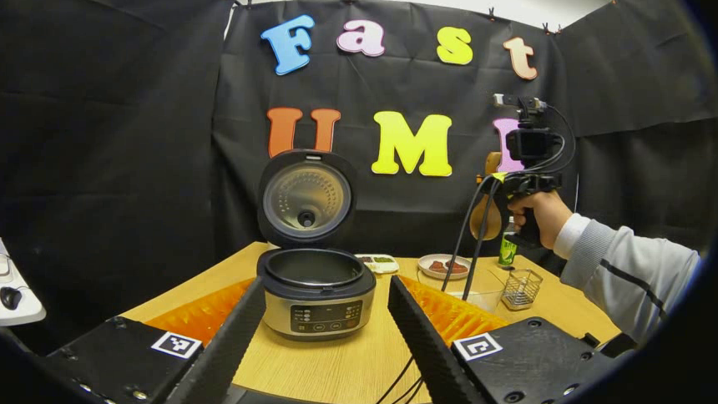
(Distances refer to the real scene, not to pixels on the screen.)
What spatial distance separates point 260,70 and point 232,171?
0.55m

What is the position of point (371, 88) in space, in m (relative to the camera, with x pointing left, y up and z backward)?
(-0.063, 0.548, -1.040)

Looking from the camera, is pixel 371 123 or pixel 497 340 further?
pixel 371 123

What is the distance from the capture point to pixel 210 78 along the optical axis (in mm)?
923

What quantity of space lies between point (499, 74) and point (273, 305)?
1.30m

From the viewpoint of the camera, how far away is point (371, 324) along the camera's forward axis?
1.751ft

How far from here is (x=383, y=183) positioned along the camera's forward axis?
107.6cm

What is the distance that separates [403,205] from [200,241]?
35.15 inches

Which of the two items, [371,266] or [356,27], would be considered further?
[356,27]

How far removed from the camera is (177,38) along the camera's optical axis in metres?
0.69

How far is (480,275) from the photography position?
2.590ft

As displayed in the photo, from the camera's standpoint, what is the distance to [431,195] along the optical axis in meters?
1.08

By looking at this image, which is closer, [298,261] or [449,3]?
[298,261]

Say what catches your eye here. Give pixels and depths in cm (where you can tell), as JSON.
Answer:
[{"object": "rice cooker", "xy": [315, 296], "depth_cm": 41.4}, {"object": "green bottle", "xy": [508, 248]}, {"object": "wire chopstick holder", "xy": [521, 288]}, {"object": "clear bowl", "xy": [473, 292]}]

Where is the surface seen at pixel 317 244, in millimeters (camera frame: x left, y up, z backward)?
(93, -112, -603)

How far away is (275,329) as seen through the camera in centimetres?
42.9

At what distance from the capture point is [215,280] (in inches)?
24.73

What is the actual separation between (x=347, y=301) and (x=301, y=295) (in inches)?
3.13
